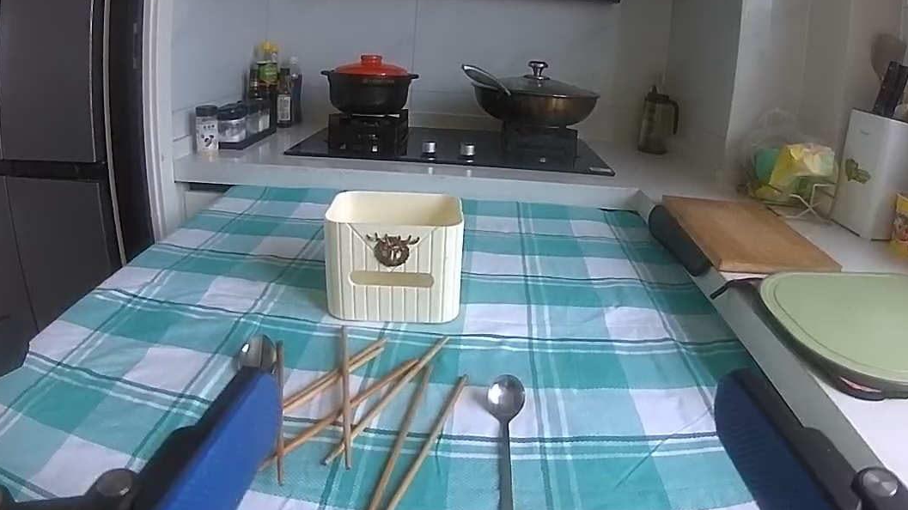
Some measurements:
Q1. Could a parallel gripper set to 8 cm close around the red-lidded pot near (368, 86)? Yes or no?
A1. No

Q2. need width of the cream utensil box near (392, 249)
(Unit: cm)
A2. About 15.9 cm

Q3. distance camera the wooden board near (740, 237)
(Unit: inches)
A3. About 30.3 in

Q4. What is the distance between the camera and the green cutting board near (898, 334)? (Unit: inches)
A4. About 19.1 in

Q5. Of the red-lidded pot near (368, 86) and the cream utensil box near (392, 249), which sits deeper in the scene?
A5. The red-lidded pot

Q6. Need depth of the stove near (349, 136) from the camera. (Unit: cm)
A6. About 127.4 cm

